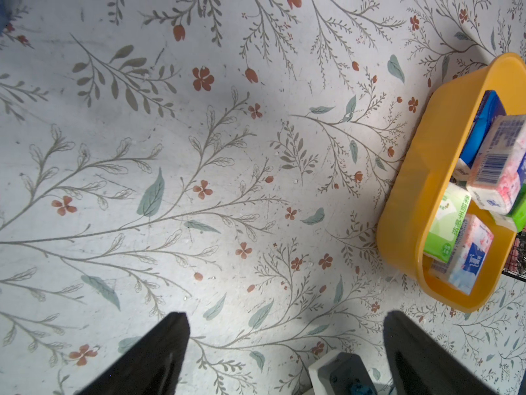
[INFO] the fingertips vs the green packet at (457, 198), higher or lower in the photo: Lower
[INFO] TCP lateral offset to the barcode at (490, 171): Right 19.1 cm
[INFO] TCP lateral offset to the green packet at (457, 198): Right 17.1 cm
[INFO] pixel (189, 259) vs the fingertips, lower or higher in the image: Higher
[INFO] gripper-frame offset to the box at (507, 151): Right 20.4 cm, up 3.3 cm, forward 13.3 cm
